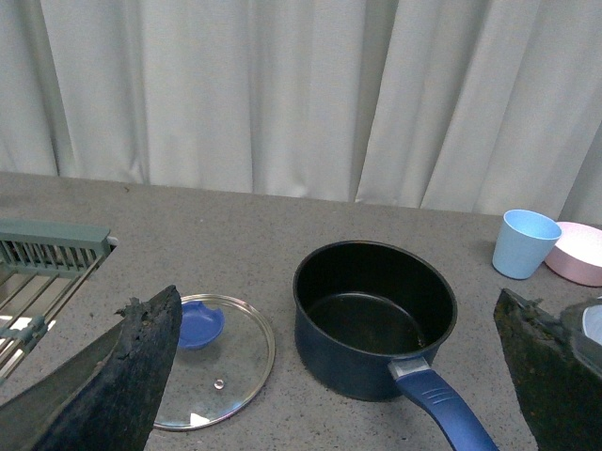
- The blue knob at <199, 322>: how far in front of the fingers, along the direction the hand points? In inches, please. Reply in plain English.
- Ignoring sideways offset, the blue knob at <199, 322> is ahead of the fingertips along the gripper's pointing direction by 8.2 in.
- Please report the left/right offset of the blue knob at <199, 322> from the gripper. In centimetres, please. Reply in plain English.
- The arm's lateral step to align the jaws with the blue knob at <199, 322> is 11.3 cm to the left.
